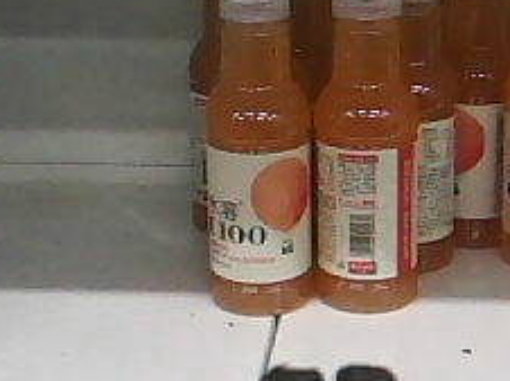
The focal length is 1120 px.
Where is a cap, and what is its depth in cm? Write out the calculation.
Position in the image: (359, 1)
Opposite edges: (332, 1), (400, 1)
Apparent span = 400 - 332 = 68 px
True span ~ 3.8 cm
Distance from the camera = focal length * true span / apparent span = 1120 * 3.8 / 68 = 62.6 cm
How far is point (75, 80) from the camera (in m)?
0.883
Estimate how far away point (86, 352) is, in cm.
63.4
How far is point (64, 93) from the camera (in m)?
0.887
